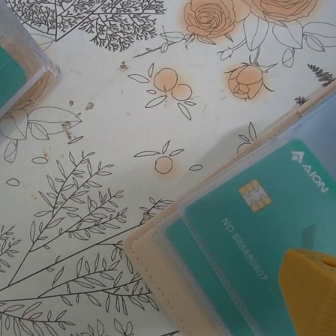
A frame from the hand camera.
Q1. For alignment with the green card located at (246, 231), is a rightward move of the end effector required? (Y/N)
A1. Y

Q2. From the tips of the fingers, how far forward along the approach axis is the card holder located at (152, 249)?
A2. Looks like 28 millimeters.

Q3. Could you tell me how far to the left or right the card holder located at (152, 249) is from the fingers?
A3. From here, 7 millimeters to the right.

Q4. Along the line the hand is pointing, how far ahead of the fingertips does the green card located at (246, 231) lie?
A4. The green card located at (246, 231) is 25 millimeters ahead.

